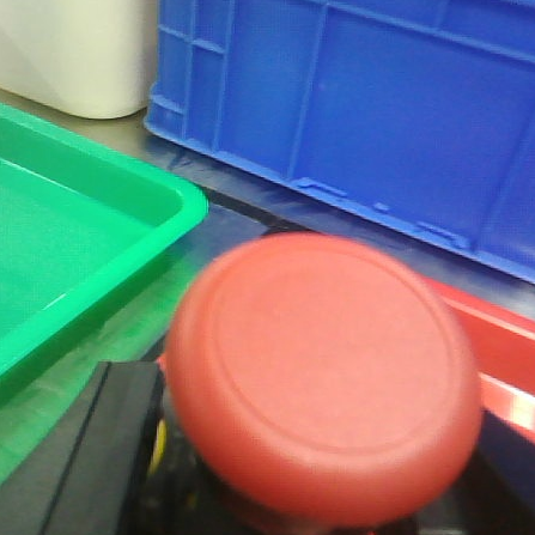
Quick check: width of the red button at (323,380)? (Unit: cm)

That'd be about 4.0 cm.

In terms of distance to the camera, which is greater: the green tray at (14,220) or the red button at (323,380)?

My answer is the green tray.

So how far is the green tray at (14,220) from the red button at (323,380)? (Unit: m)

Somewhere around 0.321 m.

